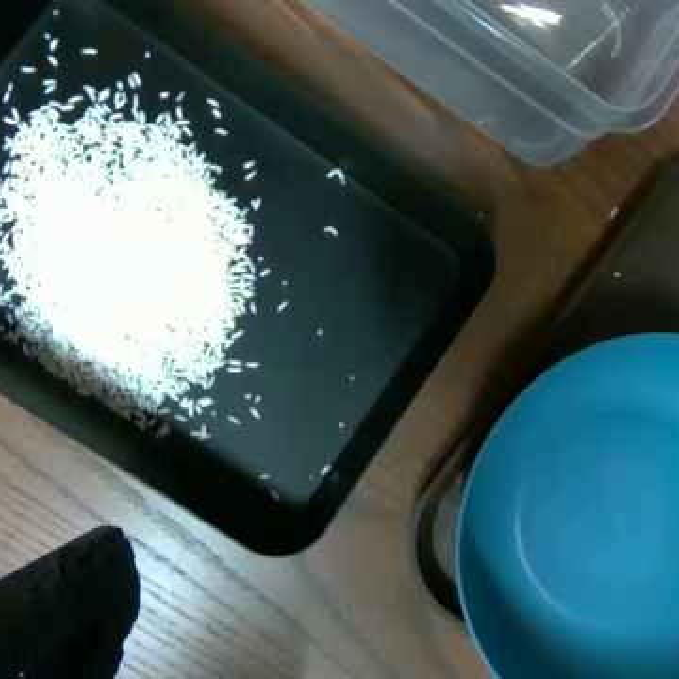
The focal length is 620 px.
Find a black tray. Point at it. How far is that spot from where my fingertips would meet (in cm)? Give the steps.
Where the fingertips would meet: at (411, 559), depth ≈ 9.5 cm
Black tray: at (383, 283), depth ≈ 32.5 cm
Forward = object depth − fingertip depth = 32.5 − 9.5 = 23.0 cm
Right of the fingertips ≈ -1.7 cm
Down from the fingertips ≈ -6.5 cm
Total distance = √(forward² + right² + down²) = √(23.0² + (-1.7)² + (-6.5)²) = 24.0 cm
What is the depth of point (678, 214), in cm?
34.9
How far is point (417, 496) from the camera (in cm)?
32.5
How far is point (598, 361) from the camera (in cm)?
31.5
